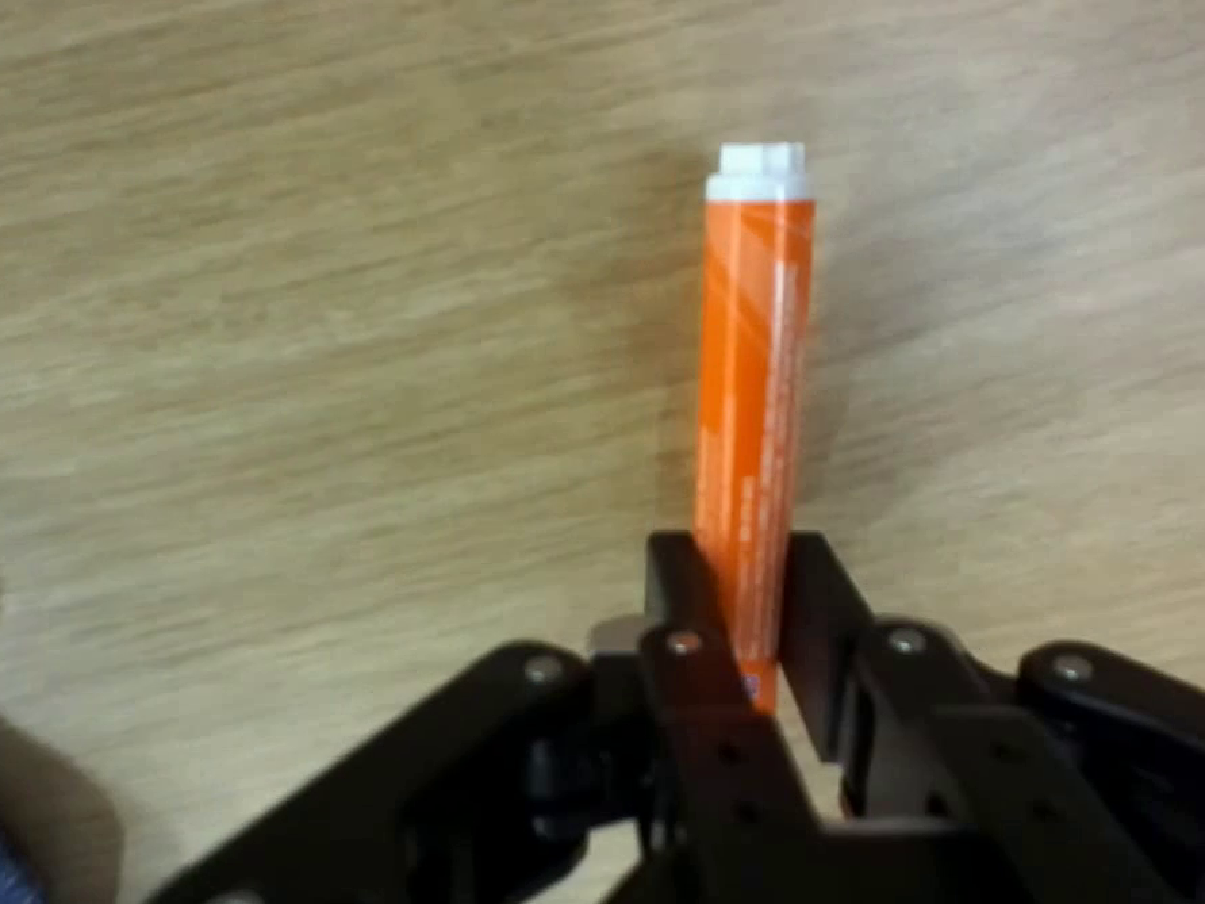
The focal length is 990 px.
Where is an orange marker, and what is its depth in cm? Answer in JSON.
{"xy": [753, 352], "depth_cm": 14.5}
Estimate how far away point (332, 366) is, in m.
0.170
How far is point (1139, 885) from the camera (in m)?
0.077
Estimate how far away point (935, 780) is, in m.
0.099
